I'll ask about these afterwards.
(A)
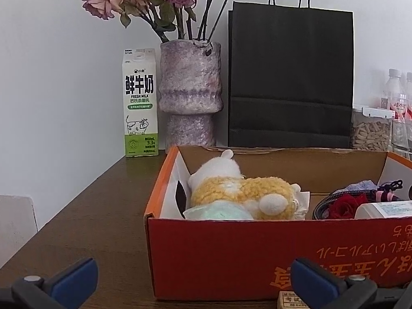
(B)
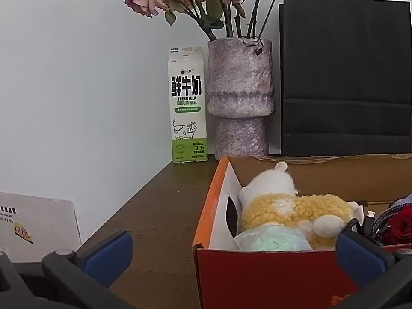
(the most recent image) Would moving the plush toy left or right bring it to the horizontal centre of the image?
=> left
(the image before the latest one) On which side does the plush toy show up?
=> right
